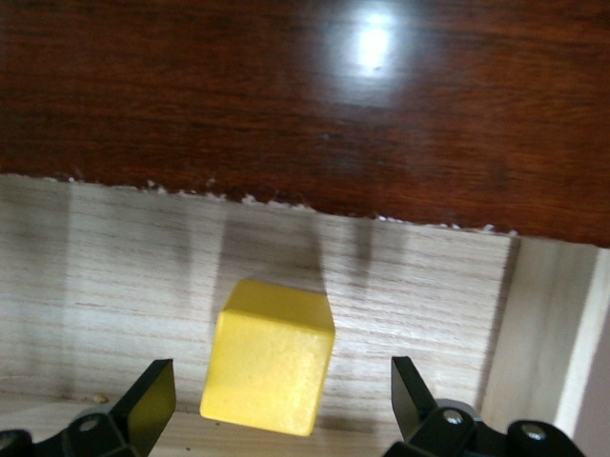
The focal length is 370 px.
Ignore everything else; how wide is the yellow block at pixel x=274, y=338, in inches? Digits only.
1.9

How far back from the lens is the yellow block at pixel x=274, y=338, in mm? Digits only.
150

